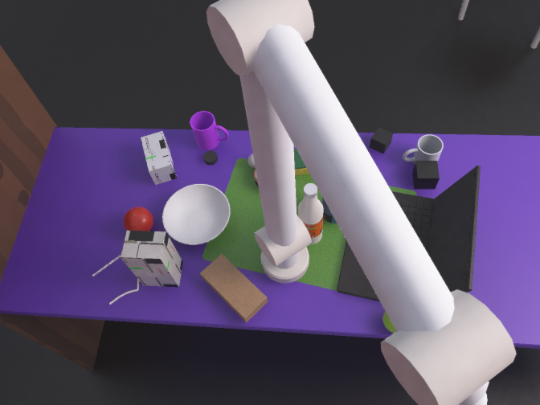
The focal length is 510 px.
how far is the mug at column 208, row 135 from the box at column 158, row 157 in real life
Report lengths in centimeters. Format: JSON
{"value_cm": 15}
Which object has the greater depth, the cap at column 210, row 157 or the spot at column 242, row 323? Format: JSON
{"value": "cap at column 210, row 157"}
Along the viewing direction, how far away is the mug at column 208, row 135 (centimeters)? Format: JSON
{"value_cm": 143}
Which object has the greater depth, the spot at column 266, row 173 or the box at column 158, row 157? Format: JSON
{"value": "box at column 158, row 157"}
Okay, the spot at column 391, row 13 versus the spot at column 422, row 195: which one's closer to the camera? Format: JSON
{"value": "spot at column 422, row 195"}
